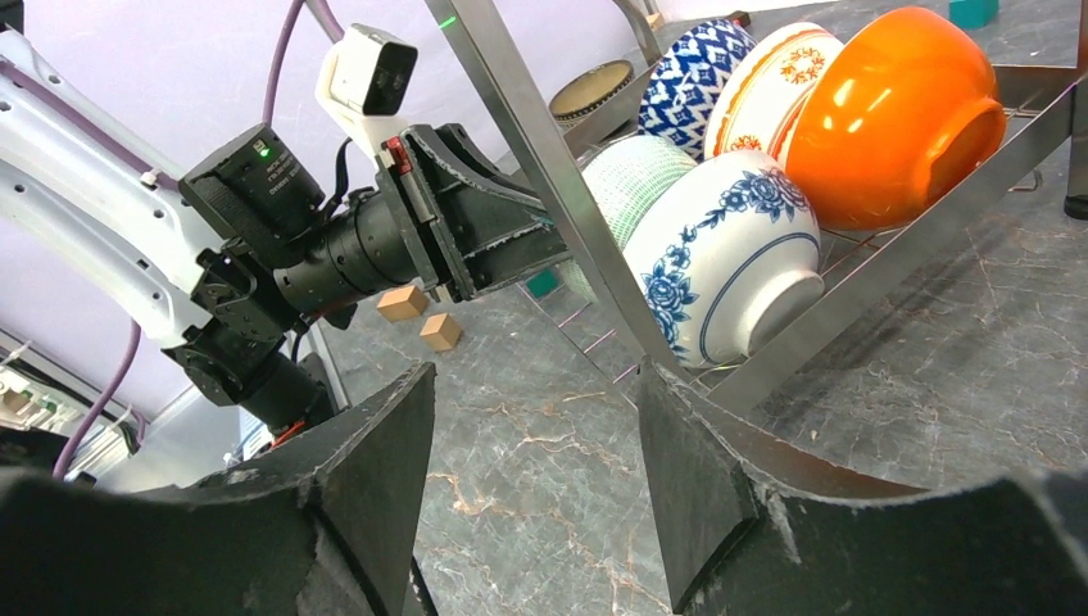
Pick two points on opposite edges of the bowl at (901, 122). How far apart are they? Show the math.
Actual size ≈ 8.4 cm
Edge pixels: (835, 59), (947, 190)
Size in pixels = √((947 − 835)² + (190 − 59)²) = 172 px
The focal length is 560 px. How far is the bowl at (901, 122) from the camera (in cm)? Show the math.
Distance from the camera = focal length × actual size ÷ size in pixels = 560 × 8.4 ÷ 172 = 27.3 cm
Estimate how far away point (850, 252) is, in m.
0.356
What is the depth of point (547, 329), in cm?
47.6
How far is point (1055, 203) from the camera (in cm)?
31.5
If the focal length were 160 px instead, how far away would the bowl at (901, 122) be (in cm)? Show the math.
Distance from the camera = focal length × actual size ÷ size in pixels = 160 × 8.4 ÷ 172 = 7.8 cm
